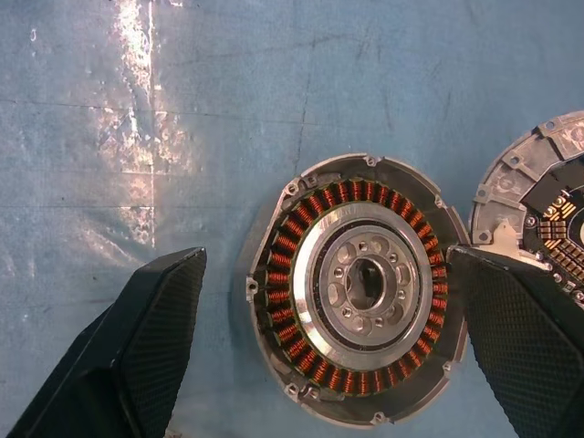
Find the depth of the motor housing @ [290, 239].
13.1 centimeters.
Range to the spot at pixel [280, 14]?
16.9 centimeters.
Please report the distance between the lens and the spot at pixel [172, 241].
13.6 centimeters.
How far back from the lens is the spot at pixel [25, 191]?
11.7 centimeters.
What is the distance between the camera and the spot at pixel [15, 390]?
11.0 centimeters.
Tell me the distance between the spot at pixel [162, 140] and the motor housing @ [290, 239].
6.2 centimeters.
How far do you reckon the spot at pixel [280, 14] is from the spot at pixel [534, 206]?
14.0 centimeters.
